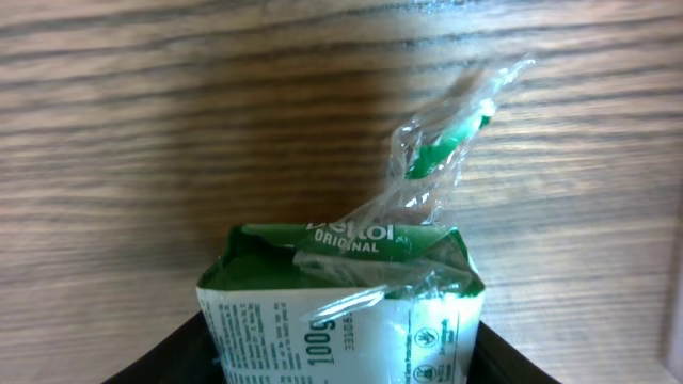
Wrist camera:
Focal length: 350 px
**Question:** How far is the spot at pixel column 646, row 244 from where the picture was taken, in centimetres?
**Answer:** 10 centimetres

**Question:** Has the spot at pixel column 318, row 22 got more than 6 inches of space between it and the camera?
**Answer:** no

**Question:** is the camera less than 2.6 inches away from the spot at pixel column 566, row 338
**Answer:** no

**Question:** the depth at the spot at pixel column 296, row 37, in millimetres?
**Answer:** 80 millimetres

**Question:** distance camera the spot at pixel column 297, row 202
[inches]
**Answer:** 4 inches

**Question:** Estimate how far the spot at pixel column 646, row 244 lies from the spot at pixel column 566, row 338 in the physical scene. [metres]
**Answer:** 0.04 metres

